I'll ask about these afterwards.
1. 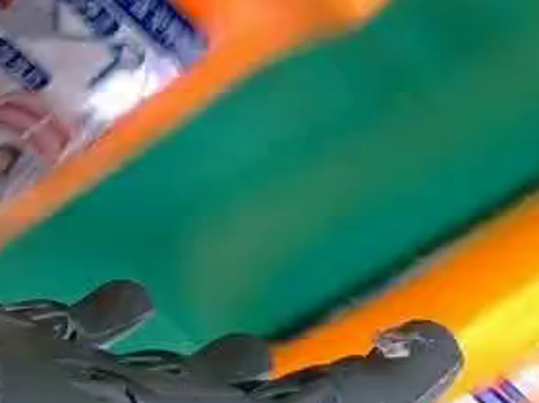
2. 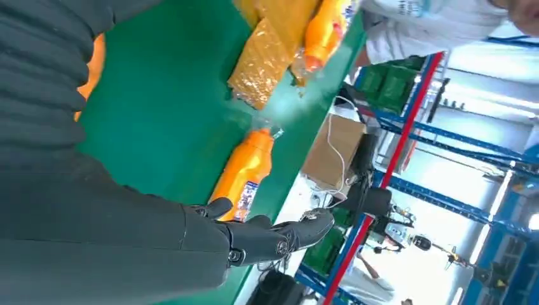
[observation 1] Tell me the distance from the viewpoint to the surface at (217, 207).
10.4 inches
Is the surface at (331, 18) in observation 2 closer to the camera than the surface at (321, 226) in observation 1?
no
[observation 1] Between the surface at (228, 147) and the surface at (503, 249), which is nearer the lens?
the surface at (228, 147)
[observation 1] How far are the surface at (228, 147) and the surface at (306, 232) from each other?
2.4 inches
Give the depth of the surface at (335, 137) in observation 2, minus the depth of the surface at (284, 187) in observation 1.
22.2 inches
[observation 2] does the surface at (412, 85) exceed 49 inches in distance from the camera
yes
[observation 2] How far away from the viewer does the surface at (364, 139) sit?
32.5 inches
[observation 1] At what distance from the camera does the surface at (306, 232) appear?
11.5 inches
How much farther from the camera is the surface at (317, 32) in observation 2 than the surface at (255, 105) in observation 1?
11.5 inches
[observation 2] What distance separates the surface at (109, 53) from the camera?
10.6 inches
